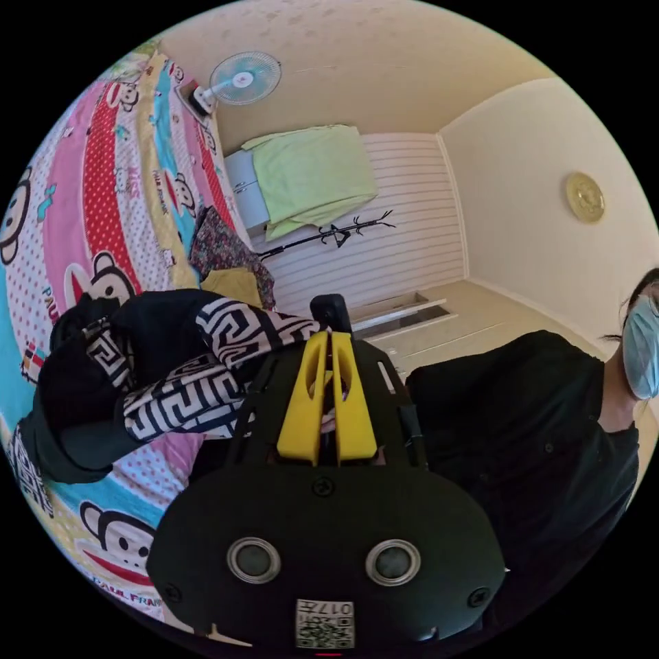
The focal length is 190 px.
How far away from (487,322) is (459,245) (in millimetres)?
1278

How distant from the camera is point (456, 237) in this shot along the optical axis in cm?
190.3

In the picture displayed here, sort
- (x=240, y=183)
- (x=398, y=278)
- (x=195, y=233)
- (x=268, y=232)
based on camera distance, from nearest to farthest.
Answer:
(x=195, y=233) → (x=240, y=183) → (x=268, y=232) → (x=398, y=278)

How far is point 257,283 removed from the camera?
698mm

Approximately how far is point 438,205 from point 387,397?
2.549 metres

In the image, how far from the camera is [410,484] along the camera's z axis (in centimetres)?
4.5

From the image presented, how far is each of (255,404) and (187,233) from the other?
577mm

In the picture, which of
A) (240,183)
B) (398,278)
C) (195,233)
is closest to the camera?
(195,233)

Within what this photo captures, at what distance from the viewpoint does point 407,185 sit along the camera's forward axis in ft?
5.331

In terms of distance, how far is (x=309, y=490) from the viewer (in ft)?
0.148

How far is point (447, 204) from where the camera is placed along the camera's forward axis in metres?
1.726

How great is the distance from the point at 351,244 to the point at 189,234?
1.727m

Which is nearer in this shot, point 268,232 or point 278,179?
point 278,179

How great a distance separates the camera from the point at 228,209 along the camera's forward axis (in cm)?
63.3

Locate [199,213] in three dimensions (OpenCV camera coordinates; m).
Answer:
(-0.420, -0.385, 0.451)

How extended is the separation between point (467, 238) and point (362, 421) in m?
2.689

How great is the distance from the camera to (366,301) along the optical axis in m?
2.176

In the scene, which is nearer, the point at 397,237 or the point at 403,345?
the point at 403,345

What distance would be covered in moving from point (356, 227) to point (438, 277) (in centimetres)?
118.6

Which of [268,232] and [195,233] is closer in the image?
[195,233]

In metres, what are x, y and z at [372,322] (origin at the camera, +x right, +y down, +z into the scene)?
(0.384, -0.126, 1.834)

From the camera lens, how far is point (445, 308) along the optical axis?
1.624m

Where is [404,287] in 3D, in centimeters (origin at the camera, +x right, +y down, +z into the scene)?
(84.4, -57.0, 213.3)
